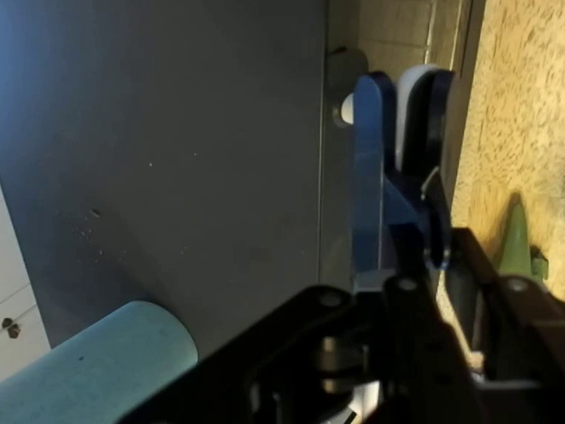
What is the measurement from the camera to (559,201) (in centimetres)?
36.0

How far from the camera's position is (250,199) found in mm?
232

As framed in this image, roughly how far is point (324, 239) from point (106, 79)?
0.380 feet

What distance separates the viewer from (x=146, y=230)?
0.901 feet

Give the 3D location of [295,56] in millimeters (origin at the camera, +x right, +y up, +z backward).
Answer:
(5, 55, -190)

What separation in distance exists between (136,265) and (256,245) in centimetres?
8.2

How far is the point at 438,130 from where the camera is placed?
168 millimetres

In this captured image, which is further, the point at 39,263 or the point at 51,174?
the point at 39,263

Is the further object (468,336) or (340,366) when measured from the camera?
(468,336)

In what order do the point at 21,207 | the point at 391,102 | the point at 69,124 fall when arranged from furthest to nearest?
the point at 21,207 > the point at 69,124 > the point at 391,102

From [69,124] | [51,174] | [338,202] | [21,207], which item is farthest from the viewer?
[21,207]

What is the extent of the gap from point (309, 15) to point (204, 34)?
4.5 centimetres

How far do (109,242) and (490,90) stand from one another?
10.02 inches

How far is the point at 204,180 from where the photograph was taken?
0.240 meters

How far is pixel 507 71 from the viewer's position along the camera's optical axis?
0.338m

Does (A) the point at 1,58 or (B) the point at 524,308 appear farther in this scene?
(A) the point at 1,58

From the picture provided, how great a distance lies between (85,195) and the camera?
0.935 feet

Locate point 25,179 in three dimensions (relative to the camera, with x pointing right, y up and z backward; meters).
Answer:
(-0.136, 0.017, -0.303)

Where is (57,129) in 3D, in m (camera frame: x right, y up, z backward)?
(-0.107, 0.040, -0.271)

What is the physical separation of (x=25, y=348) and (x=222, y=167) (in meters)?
1.659

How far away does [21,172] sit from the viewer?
0.301 metres

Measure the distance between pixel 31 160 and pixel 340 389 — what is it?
23.1 centimetres

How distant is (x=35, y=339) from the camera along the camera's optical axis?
1.693 meters
